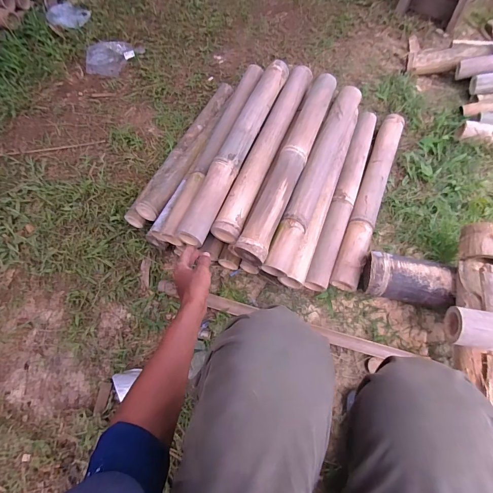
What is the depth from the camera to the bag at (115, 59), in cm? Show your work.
Edges: (86, 51), (145, 51)
Real size parallel to the image plane ≈ 23.0 cm
Size in pixels = 145 - 86 = 59 px
Focal length ≈ 310 px
Distance from the camera = focal length · real size / size in pixels = 310 · 23.0 / 59 = 120.8 cm
